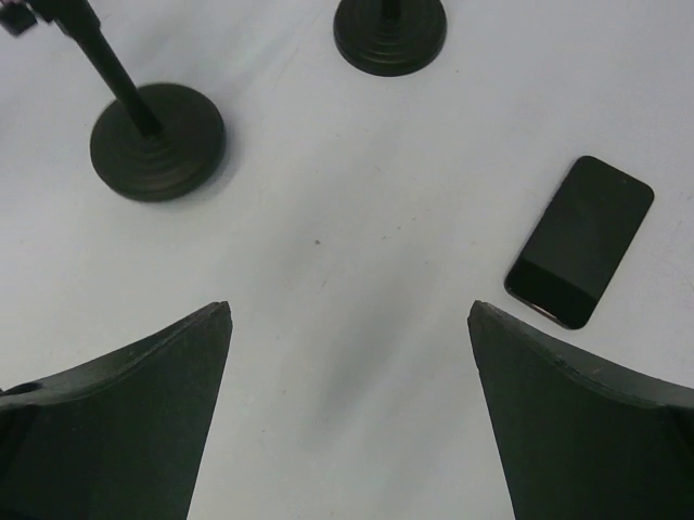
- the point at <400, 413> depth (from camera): 0.324 m
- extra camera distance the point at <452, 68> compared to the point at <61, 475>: 0.345 m
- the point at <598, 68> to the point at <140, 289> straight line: 0.469 m
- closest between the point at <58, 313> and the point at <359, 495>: The point at <359, 495>
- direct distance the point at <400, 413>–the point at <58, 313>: 0.298 m
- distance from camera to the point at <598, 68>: 0.404 m
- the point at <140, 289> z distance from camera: 0.359 m
